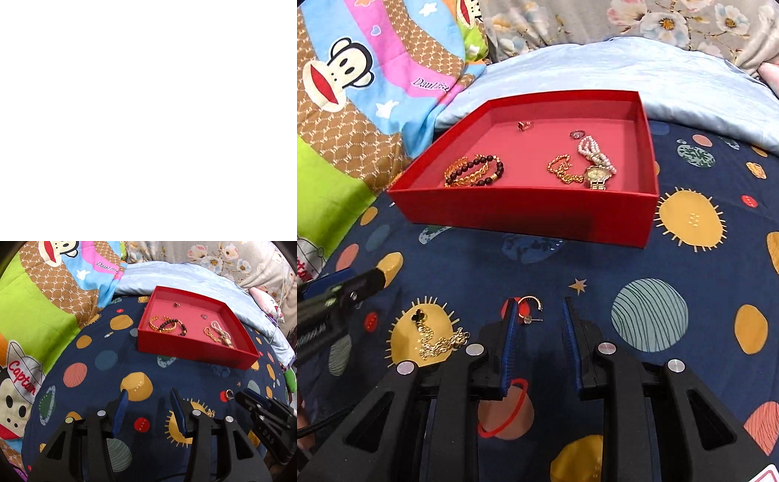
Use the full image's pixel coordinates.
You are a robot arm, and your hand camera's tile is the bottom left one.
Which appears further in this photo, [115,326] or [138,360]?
[115,326]

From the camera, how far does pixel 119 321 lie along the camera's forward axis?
251mm

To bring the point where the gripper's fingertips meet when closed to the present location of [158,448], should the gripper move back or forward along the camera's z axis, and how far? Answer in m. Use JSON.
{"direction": "back", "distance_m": 0.019}

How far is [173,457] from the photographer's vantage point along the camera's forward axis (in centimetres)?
10.3

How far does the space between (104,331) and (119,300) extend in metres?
0.172

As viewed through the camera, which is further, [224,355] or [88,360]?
[88,360]

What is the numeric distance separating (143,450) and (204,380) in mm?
139

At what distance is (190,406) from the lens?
0.283 feet

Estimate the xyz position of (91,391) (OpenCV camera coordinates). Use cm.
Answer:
(-8.4, 4.4, 15.0)

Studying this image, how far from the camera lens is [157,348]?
0.593 feet

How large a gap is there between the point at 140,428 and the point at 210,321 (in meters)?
0.316

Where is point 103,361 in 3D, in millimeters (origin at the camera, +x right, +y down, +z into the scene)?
(-75, 0, 182)

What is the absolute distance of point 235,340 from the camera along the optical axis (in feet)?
0.763

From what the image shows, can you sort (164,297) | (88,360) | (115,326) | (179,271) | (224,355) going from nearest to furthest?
1. (224,355)
2. (88,360)
3. (115,326)
4. (164,297)
5. (179,271)

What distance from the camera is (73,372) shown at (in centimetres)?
16.6

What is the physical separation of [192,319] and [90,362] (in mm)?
263

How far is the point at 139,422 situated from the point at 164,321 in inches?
8.42

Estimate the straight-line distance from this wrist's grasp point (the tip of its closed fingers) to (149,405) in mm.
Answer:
28

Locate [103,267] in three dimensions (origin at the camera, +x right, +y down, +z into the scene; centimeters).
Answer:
(-19.1, -39.7, 33.4)

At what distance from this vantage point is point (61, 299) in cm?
18.8

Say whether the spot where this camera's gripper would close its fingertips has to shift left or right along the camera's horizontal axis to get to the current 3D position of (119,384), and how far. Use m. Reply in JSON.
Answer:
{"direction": "left", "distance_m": 0.042}

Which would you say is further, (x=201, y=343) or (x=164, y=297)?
(x=164, y=297)

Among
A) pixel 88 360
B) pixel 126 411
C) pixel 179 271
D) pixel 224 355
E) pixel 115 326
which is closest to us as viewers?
pixel 126 411

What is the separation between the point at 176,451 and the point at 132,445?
5.6cm

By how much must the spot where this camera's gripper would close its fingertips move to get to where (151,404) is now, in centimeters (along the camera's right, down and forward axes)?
(0.4, 2.3, 1.5)

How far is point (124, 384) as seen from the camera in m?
0.161

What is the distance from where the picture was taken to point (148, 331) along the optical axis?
0.513ft
